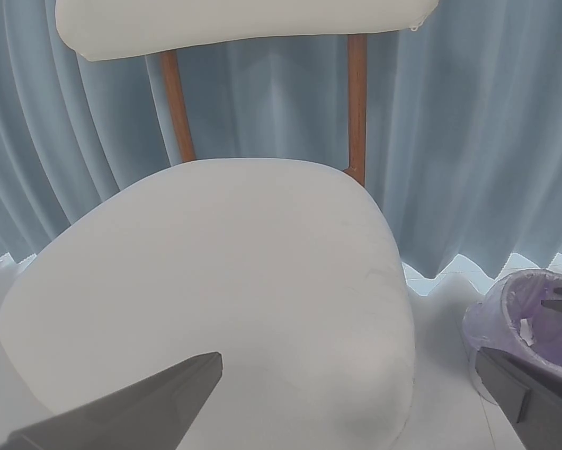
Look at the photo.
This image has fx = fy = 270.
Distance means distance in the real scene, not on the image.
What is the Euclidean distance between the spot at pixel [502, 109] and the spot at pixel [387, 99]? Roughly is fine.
275 mm

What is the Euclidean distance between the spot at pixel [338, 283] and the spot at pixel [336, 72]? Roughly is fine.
381 mm

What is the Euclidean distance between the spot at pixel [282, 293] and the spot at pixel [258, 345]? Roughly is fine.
48 mm

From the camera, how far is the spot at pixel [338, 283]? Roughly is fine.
227 mm

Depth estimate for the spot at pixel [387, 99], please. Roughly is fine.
436 mm

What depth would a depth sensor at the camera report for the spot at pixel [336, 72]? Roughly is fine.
434 mm

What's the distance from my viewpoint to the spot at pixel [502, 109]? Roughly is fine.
430 mm

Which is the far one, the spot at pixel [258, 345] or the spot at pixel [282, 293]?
the spot at pixel [282, 293]

